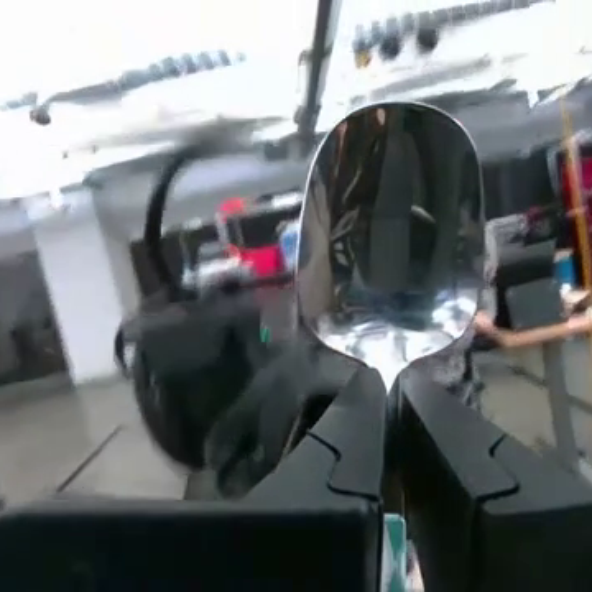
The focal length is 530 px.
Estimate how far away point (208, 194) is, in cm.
515.0
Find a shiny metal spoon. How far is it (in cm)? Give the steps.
Pixel: (388, 272)
Endpoints: (300, 247), (482, 247)
Size in pixels = 482 - 300 = 182 px
Real size: about 3.7 cm
Depth = focal length * real size / size in pixels = 530 * 3.7 / 182 = 10.8 cm
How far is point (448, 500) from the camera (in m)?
0.068
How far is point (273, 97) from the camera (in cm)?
417.3
